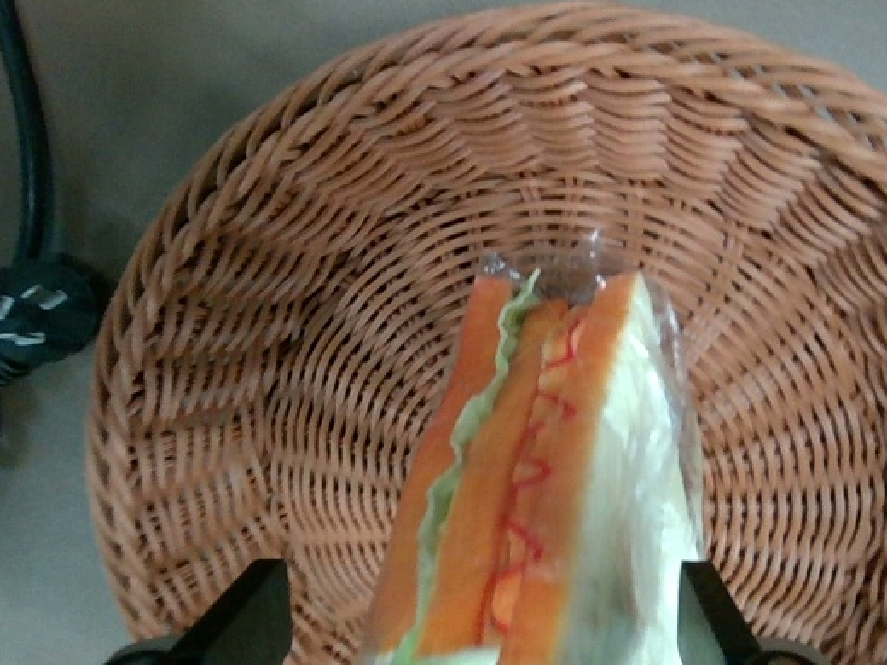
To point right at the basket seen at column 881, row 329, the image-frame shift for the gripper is up.
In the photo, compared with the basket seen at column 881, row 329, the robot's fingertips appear lower.
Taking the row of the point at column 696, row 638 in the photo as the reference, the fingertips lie above it.
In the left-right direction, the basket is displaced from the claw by 4.5 inches right.
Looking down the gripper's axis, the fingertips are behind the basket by 1.6 inches.
